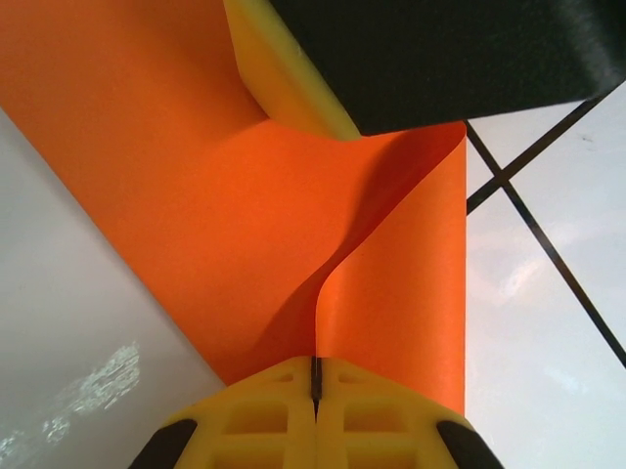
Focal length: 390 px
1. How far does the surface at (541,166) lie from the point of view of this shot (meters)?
0.129
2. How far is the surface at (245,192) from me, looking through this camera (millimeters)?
99
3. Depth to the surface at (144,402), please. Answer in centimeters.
8.6
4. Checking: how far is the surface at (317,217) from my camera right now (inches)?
4.1
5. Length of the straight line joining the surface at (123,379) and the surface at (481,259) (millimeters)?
102
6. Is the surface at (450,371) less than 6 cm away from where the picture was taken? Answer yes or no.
No
